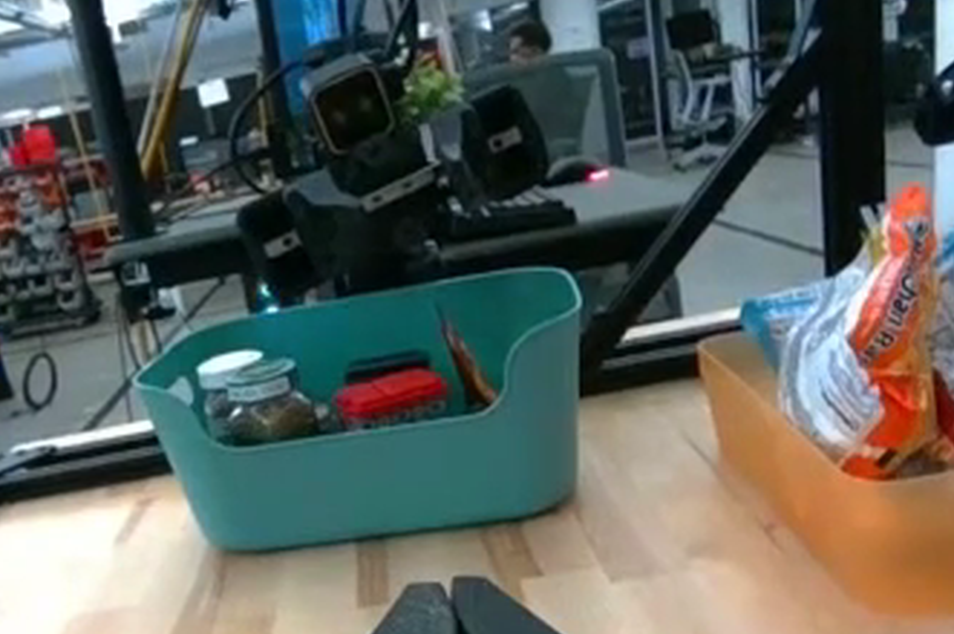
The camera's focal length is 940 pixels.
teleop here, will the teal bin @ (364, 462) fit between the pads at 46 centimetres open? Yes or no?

yes

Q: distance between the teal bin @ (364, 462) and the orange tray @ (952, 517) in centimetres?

29 centimetres

